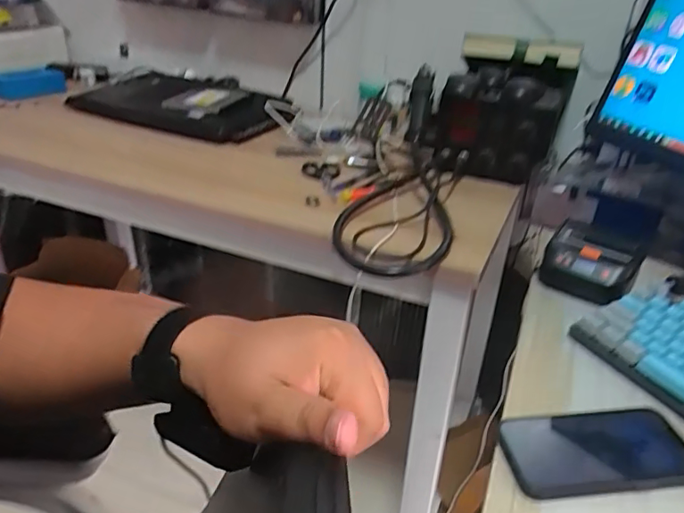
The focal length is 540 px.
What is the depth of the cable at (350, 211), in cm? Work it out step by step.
Endpoints: (340, 258), (445, 207)
Real size: about 16.7 cm
Apparent size = sqrt((445 - 340)^2 + (258 - 207)^2) = 117 px
Distance = focal length * real size / apparent size = 540 * 16.7 / 117 = 77.1 cm
